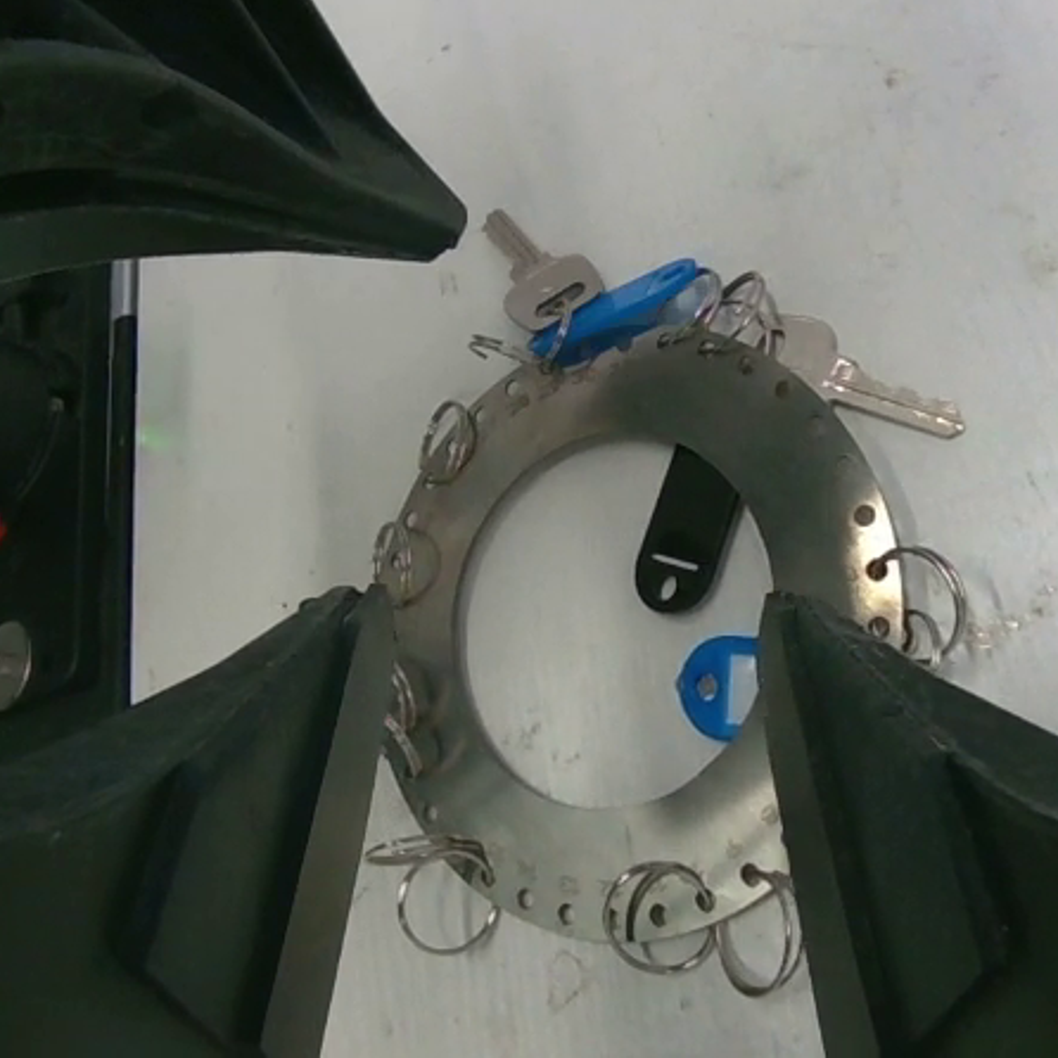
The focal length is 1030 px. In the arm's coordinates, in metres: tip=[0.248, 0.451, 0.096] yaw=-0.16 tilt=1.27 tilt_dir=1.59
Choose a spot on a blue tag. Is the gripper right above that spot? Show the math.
Blue tag: pixel (715, 679)
Spot straight below the gripper: (773, 690)
Error right in the image: about -0.013 m
Error up in the image: about 0.003 m
Image right, in the arm's axes = (cos(yaw), sin(yaw)) = (cos(-0.16), sin(-0.16)) = (0.987, -0.159)
Image up, in the arm's axes = (-sin(yaw), cos(yaw)) = (0.159, 0.987)
Move = error right * image right + error up * image up = -0.013 * (0.987, -0.159) + 0.003 * (0.159, 0.987) = (-0.012, 0.005) m
Goal = tip + move = (0.248, 0.451) + (-0.012, 0.005) = (0.236, 0.456) m
Distance to move = sqrt((-0.012)^2 + 0.005^2) = 0.013 m
Lined up (within 0.02 m)? 0.013 < 0.02, so yes
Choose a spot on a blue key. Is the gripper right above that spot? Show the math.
Blue key: pixel (625, 309)
Spot straight below the gripper: (773, 690)
Error right in the image: about -0.029 m
Error up in the image: about 0.095 m
Image right, in the arm's axes = (cos(yaw), sin(yaw)) = (cos(-0.16), sin(-0.16)) = (0.987, -0.159)
Image up, in the arm's axes = (-sin(yaw), cos(yaw)) = (0.159, 0.987)
Move = error right * image right + error up * image up = -0.029 * (0.987, -0.159) + 0.095 * (0.159, 0.987) = (-0.014, 0.098) m
Goal = tip + move = (0.248, 0.451) + (-0.014, 0.098) = (0.234, 0.549) m
Distance to move = sqrt((-0.014)^2 + 0.098^2) = 0.099 m
Lined up (within 0.02 m)? 0.099 >= 0.02, so no
